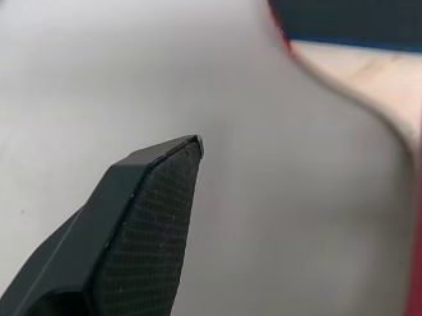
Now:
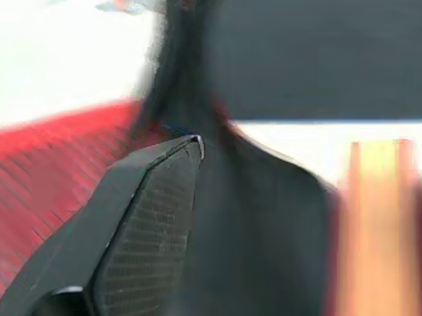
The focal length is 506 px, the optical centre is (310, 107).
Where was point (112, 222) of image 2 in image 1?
on the gripper
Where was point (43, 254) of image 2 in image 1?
on the gripper
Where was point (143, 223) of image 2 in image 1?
on the gripper
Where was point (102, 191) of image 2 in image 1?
on the gripper
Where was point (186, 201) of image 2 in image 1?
on the gripper
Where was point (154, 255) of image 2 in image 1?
on the gripper
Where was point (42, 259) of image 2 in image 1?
on the gripper
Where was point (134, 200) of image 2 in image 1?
on the gripper
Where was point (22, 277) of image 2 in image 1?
on the gripper
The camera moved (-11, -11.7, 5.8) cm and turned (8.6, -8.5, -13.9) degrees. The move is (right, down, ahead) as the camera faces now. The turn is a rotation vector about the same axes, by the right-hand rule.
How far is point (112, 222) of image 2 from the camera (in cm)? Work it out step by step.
Match in image 1: it moves with the camera, so can't triangulate
Depth by eye ≈ 6.7 cm
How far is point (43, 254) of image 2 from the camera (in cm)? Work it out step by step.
Match in image 1: it moves with the camera, so can't triangulate
Depth by eye ≈ 6.4 cm
